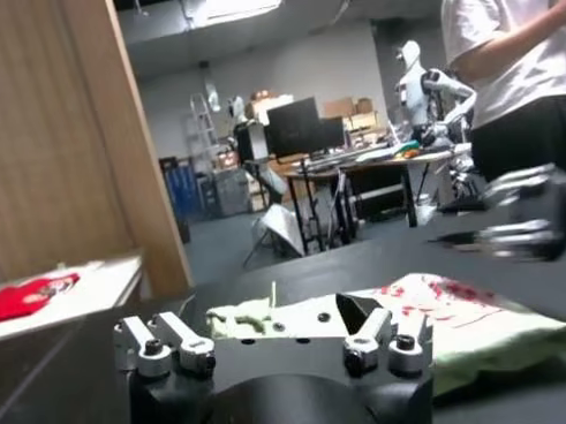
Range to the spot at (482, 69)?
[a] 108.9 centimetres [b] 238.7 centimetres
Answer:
[a] 108.9 centimetres
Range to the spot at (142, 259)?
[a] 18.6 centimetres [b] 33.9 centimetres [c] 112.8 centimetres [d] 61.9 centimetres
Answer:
[c] 112.8 centimetres
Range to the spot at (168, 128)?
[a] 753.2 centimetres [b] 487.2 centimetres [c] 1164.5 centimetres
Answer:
[a] 753.2 centimetres
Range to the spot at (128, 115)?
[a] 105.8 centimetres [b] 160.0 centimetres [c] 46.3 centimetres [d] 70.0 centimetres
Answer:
[a] 105.8 centimetres
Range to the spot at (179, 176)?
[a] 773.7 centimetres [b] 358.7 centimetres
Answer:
[a] 773.7 centimetres
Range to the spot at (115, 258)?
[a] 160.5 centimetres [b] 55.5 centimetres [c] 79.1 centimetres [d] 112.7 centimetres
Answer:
[d] 112.7 centimetres
